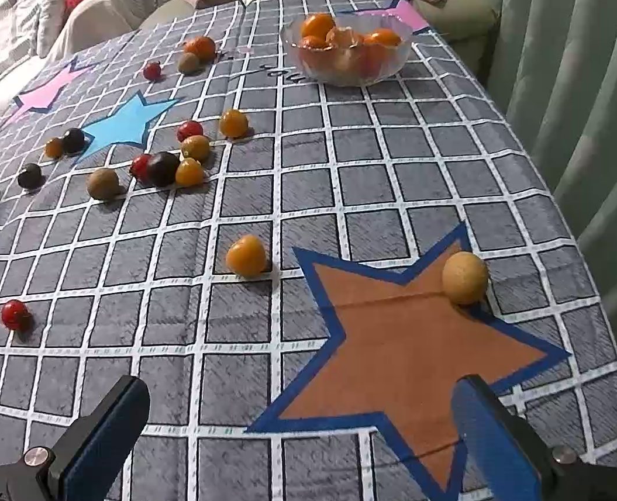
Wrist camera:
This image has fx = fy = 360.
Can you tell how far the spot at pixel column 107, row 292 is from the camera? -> 0.203 meters
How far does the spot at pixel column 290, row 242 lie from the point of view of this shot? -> 0.213 meters
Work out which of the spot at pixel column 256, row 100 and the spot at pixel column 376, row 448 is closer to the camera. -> the spot at pixel column 376, row 448
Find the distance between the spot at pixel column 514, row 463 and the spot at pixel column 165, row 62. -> 0.525 meters
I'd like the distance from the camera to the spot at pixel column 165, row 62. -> 0.414 meters
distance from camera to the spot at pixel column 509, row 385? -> 0.148 meters
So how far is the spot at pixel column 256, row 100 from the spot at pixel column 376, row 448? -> 0.297 meters
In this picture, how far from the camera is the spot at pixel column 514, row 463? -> 0.063 meters
